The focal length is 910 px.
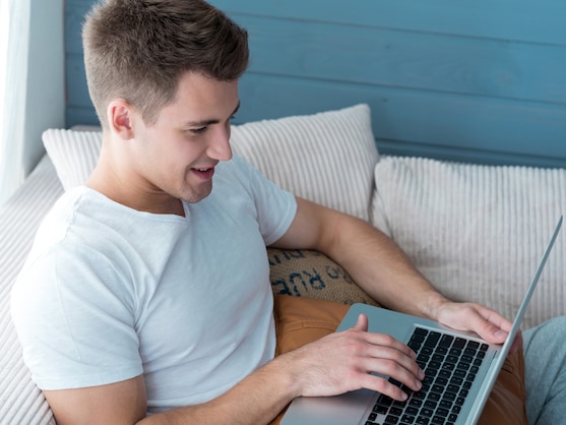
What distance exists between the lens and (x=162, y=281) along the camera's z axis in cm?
136

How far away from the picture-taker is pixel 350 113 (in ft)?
6.83

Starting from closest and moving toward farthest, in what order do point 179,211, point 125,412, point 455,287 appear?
point 125,412 → point 179,211 → point 455,287

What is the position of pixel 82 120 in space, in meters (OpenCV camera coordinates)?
(-0.51, -0.23, 2.32)

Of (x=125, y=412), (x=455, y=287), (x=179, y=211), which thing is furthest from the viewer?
(x=455, y=287)

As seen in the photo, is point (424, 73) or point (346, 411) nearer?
point (346, 411)

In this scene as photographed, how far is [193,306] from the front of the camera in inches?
54.3

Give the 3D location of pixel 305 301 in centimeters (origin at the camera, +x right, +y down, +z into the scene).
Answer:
(4, 16, 163)

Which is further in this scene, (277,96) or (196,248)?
(277,96)

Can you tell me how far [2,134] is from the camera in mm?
1840

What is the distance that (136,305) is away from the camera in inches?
51.7

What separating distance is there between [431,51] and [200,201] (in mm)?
881

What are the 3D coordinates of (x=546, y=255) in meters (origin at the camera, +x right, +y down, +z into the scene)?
(0.40, 0.07, 1.38)

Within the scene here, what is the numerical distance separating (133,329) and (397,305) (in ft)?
1.97

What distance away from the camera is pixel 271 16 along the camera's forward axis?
85.3 inches

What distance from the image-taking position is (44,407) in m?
1.25

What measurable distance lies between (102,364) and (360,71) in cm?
121

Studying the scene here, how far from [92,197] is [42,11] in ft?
2.87

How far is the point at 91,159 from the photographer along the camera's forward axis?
1.81 m

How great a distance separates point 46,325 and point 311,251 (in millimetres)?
683

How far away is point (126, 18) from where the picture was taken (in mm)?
1315

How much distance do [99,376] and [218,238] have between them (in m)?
0.36

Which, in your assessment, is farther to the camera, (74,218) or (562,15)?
(562,15)
